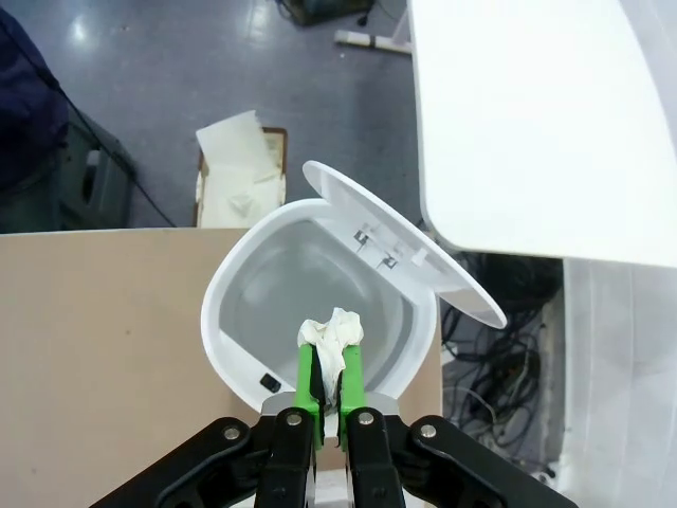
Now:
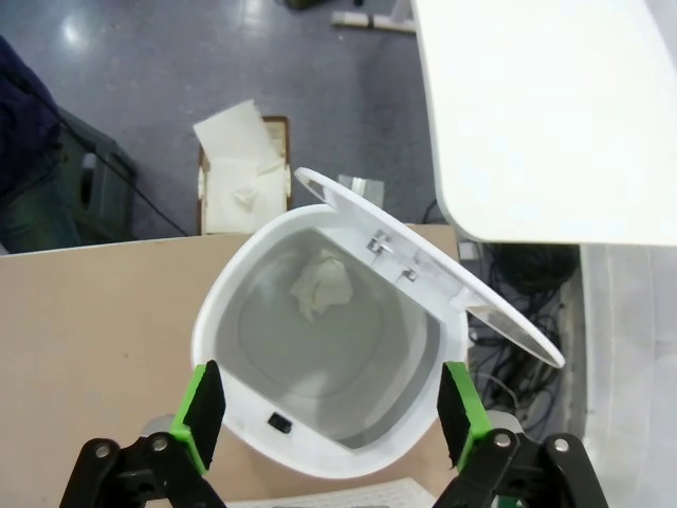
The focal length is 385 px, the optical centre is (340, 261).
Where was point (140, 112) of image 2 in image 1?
[144, 115]
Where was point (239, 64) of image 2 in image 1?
[243, 74]
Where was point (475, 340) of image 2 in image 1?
[455, 354]
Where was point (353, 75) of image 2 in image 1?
[352, 93]
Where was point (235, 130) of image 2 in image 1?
[235, 139]
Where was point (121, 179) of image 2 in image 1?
[121, 178]
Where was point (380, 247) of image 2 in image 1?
[365, 236]
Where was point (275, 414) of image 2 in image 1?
[267, 374]
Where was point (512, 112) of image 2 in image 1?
[493, 135]
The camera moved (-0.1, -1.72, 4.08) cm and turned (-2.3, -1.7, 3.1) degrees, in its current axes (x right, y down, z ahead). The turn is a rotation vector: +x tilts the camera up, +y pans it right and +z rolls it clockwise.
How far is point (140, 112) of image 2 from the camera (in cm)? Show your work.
In image 1: (144, 115)
Lens distortion: too large to triangulate
Depth ≈ 112.3 cm
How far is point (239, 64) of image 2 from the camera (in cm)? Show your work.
In image 1: (243, 74)
Lens distortion: too large to triangulate
Depth ≈ 119.3 cm
